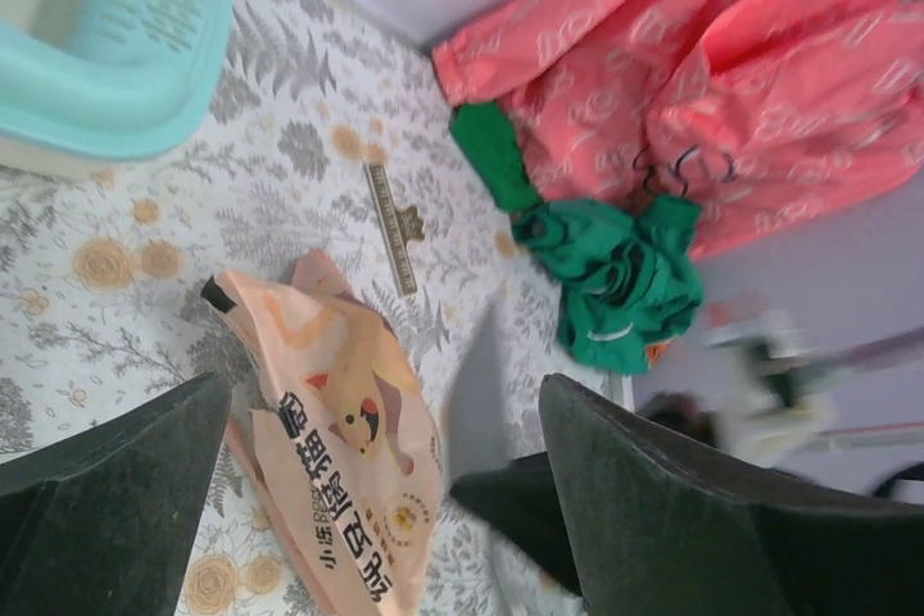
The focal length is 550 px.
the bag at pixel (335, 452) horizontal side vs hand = left
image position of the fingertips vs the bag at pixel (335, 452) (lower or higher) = higher
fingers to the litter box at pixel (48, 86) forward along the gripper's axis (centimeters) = 19
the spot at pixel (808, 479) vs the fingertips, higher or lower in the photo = lower
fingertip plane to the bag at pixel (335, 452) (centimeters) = 8
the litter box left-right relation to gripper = left
